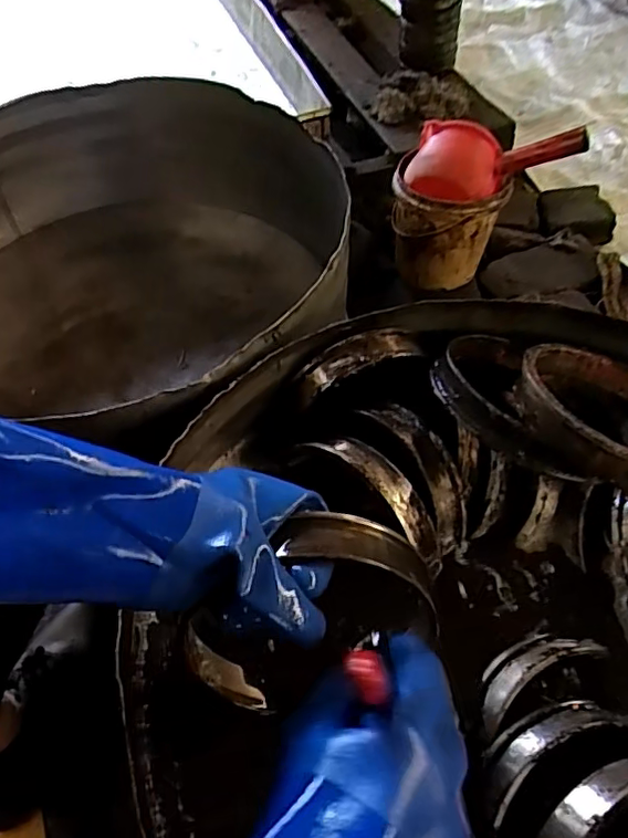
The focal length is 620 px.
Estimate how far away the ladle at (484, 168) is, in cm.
92.4
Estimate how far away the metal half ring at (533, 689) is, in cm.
45.0
